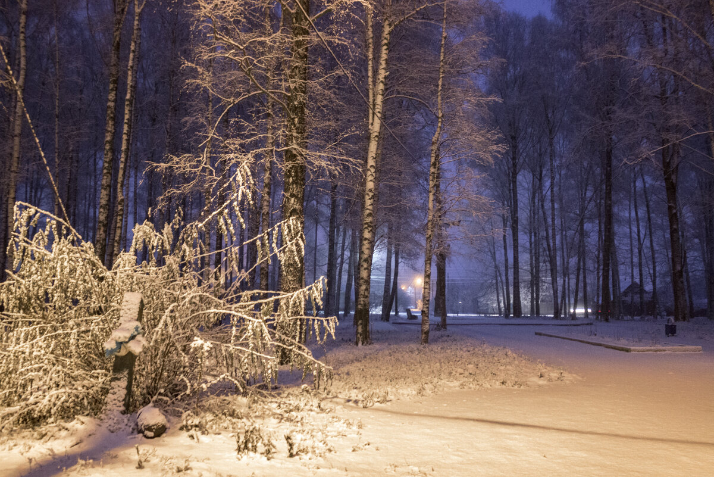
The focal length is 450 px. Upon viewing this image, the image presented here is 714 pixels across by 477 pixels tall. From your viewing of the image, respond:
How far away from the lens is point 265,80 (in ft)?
48.3

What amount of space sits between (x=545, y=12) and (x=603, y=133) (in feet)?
42.8

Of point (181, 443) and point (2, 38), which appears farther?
point (2, 38)

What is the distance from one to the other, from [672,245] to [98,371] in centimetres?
2295

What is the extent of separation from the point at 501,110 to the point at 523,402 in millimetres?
25779

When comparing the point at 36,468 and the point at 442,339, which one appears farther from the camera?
the point at 442,339

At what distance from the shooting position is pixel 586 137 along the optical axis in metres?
22.7

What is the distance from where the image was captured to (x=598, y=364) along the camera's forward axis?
1012cm

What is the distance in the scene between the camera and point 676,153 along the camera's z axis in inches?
780

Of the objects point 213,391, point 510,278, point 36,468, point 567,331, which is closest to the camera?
point 36,468

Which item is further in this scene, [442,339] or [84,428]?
[442,339]

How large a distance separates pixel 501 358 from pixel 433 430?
555 centimetres

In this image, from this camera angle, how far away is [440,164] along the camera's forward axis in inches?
552

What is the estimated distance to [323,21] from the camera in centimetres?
1942

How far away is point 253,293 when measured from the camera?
208 inches

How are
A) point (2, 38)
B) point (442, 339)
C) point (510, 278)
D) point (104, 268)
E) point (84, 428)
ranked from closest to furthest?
point (84, 428) < point (104, 268) < point (2, 38) < point (442, 339) < point (510, 278)

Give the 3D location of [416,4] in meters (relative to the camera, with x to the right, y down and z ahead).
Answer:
(1.78, -6.97, 13.45)

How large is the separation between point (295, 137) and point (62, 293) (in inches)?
230

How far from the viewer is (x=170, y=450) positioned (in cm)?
393

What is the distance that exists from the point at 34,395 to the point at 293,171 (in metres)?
6.45

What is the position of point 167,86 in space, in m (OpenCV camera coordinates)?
(-10.75, -8.61, 25.61)

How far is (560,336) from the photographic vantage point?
16094 mm

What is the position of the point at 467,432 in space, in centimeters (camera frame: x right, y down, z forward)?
(124, 216, 503)
